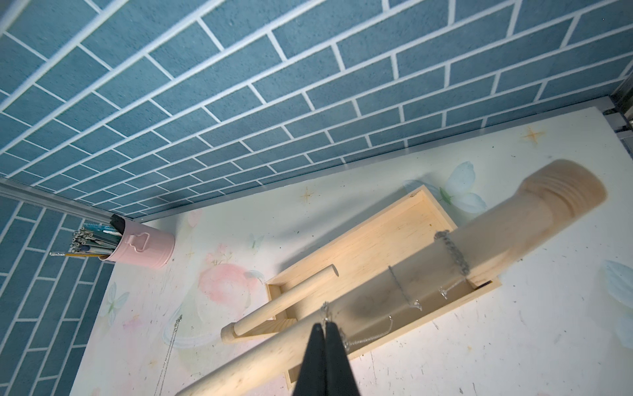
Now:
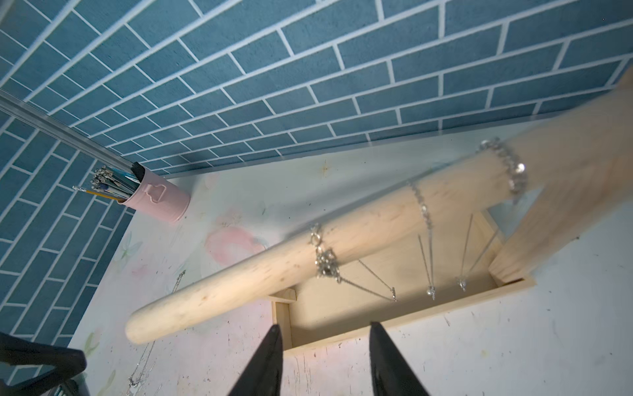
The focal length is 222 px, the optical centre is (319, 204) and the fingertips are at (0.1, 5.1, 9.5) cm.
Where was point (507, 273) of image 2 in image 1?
[478, 280]
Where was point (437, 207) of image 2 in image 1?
[414, 290]
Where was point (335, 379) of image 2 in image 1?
out of view
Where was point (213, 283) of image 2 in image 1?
[245, 367]
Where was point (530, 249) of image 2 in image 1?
[493, 266]
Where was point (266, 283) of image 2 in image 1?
[291, 361]
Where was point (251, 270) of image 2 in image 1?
[277, 352]
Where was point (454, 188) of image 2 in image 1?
[423, 276]
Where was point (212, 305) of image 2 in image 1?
[247, 385]
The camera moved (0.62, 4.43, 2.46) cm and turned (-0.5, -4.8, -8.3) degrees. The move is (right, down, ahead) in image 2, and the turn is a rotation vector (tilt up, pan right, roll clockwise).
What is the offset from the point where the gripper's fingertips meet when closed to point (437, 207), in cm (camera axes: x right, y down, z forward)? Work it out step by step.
In image 1: (414, 290)
Lens distortion: small, but non-square pixels can throw off triangulation
Depth by eye ~ 8.1 cm
Right of the camera = (x - centre x) * depth / focal length = (437 - 319) * 8.1 / 222 = 4.3 cm
Down from the camera = (y - centre y) * depth / focal length = (207 - 204) * 8.1 / 222 = 0.1 cm
From the fingertips = (right, down, depth) - fingertips = (4.3, 0.1, 8.1) - (0.1, 5.1, 9.5) = (4.2, -5.0, -1.4) cm
Between the fingers? no
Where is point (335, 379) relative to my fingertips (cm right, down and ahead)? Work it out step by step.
In image 1: out of view, so can't triangulate
Depth by eye ~ 28.9 cm
Right of the camera ~ 2.0 cm
Down from the camera ~ 21.2 cm
From the fingertips = (right, down, depth) - fingertips = (2.0, 21.2, 28.9) - (0.1, 5.1, 9.5) = (1.9, 16.1, 19.4) cm
Between the fingers? no
